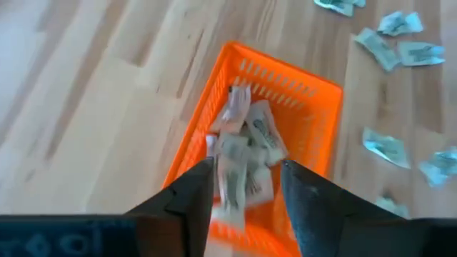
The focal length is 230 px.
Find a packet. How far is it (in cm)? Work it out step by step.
Location: (259, 118)
Edges: (253, 103), (276, 162)
Size in pixels = √((276 - 253)² + (162 - 103)²) = 63 px
True size ≈ 6.3 cm
Distance from the camera = focal length × true size / size in pixels = 230 × 6.3 / 63 = 23.0 cm
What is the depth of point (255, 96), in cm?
24.4
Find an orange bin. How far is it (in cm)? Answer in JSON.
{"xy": [303, 96], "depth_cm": 22.5}
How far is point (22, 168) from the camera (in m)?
0.200
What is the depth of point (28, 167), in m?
0.201
